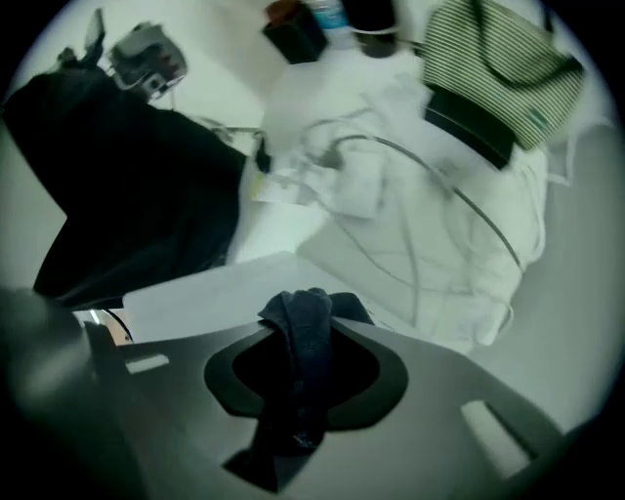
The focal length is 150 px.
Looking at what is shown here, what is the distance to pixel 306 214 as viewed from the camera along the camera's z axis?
0.272 meters

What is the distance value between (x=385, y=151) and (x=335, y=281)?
0.230m

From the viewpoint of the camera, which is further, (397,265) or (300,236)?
(300,236)

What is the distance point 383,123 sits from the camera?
0.609 feet

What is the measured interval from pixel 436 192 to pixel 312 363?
0.256 m

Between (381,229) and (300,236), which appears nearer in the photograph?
(381,229)

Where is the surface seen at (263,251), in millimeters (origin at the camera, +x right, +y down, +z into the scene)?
(-117, 16, 336)

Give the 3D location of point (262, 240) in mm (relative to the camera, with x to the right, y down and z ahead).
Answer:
(-118, -9, 331)

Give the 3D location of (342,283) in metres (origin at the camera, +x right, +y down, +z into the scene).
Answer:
(0.051, 0.070, 0.254)

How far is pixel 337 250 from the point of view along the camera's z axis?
256 millimetres

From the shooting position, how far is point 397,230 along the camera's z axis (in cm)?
20.9

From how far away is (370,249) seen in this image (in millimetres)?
232

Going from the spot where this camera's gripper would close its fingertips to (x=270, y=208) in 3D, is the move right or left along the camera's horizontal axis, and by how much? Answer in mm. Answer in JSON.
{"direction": "left", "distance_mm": 84}

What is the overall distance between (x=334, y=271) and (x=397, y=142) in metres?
0.241

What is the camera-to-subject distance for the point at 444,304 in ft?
0.608

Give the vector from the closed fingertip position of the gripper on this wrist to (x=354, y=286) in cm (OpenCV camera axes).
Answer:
(7.9, 2.1, 14.3)

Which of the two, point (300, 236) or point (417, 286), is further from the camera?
point (300, 236)

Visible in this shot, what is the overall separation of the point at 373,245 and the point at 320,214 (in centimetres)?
10.5

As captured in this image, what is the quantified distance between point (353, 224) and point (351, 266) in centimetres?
7.2

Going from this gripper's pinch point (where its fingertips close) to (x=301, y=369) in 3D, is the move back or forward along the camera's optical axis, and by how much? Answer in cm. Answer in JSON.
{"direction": "back", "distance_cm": 3.5}

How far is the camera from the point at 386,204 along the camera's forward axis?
0.211 meters

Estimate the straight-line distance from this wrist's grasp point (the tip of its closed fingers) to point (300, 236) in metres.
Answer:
0.190

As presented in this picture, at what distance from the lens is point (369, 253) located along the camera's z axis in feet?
0.764

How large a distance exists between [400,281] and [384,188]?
0.494 feet

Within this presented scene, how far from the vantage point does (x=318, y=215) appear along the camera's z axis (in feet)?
0.857
